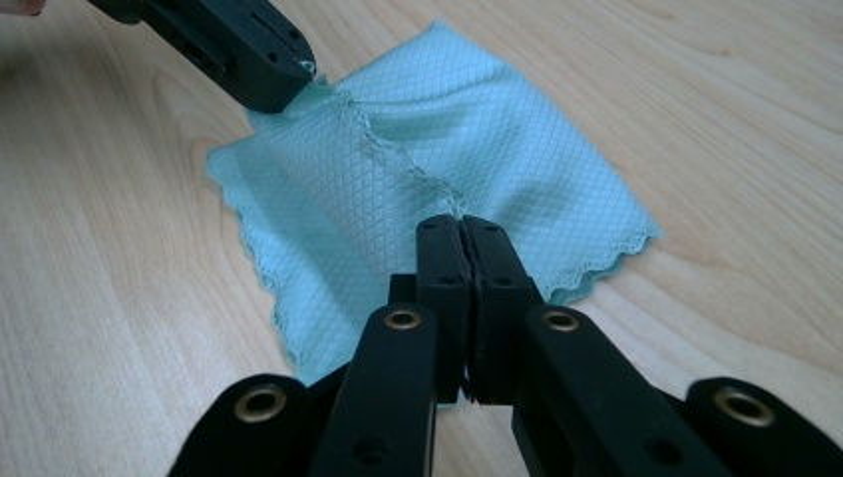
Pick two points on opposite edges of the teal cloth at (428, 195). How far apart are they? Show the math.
True span: about 11.7 cm
Edges: (258, 270), (575, 131)
Span in the image = sqrt((575 - 258)^2 + (270 - 131)^2) = 346 px
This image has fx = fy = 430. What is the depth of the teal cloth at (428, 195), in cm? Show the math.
Depth = focal length * true span / span in the image = 430 * 11.7 / 346 = 14.5 cm
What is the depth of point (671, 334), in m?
0.137
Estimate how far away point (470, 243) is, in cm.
8.7
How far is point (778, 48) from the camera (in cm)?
20.7
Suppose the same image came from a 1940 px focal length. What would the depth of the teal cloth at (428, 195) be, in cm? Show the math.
Depth = focal length * true span / span in the image = 1940 * 11.7 / 346 = 65.6 cm
